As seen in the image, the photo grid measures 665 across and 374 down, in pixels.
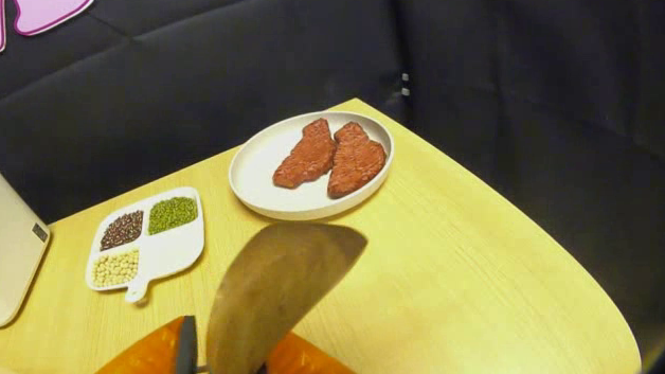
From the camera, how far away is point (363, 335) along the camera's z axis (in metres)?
0.24

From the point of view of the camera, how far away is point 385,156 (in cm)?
38.1

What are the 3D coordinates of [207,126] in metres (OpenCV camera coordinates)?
(-0.231, -0.129, 0.594)

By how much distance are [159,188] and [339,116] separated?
0.29m

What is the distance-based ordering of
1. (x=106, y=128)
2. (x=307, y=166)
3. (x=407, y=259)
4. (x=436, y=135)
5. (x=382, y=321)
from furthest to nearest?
(x=436, y=135) > (x=106, y=128) > (x=307, y=166) > (x=407, y=259) > (x=382, y=321)

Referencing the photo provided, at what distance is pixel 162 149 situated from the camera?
570 millimetres

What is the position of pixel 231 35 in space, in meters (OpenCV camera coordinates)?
(-0.162, -0.307, 0.531)

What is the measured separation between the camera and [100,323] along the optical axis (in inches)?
10.41

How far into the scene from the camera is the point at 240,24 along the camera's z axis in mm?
529

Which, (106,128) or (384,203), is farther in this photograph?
(106,128)

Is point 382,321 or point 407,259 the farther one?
point 407,259

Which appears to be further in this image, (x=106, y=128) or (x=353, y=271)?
(x=106, y=128)

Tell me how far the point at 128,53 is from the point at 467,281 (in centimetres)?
59.1

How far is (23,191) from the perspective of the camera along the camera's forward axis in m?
0.45

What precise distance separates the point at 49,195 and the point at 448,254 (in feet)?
2.21

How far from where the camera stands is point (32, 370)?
0.20m

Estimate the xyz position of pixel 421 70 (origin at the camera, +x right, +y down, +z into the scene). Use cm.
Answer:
(22.5, -29.0, 72.9)

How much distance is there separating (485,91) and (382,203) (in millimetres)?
471

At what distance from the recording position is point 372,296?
26.8 cm

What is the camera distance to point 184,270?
31.9 centimetres

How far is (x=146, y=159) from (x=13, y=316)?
40.5cm

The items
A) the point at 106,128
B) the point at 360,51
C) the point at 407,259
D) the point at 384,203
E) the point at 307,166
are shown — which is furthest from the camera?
the point at 360,51

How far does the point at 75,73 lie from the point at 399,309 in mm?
594
